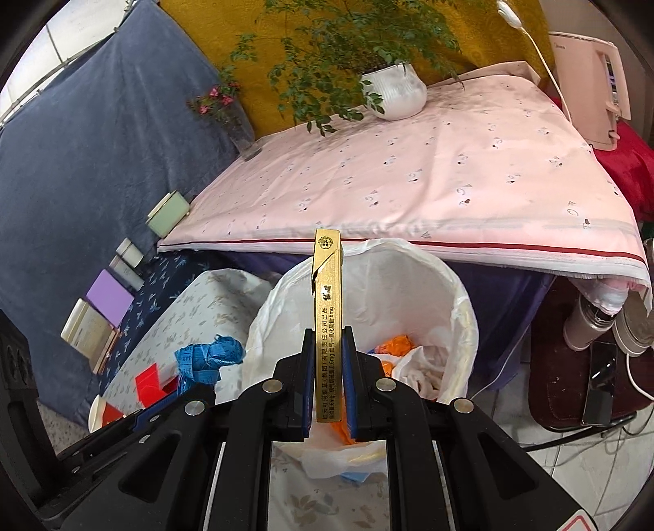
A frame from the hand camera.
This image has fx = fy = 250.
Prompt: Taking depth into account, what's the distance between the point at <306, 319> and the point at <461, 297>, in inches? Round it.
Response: 9 inches

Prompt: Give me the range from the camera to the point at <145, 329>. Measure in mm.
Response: 656 millimeters

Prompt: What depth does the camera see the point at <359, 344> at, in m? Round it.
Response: 0.43 meters

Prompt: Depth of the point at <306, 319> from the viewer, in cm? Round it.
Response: 35 centimeters

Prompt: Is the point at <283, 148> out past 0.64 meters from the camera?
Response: Yes

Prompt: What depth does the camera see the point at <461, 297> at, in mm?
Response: 195 millimeters

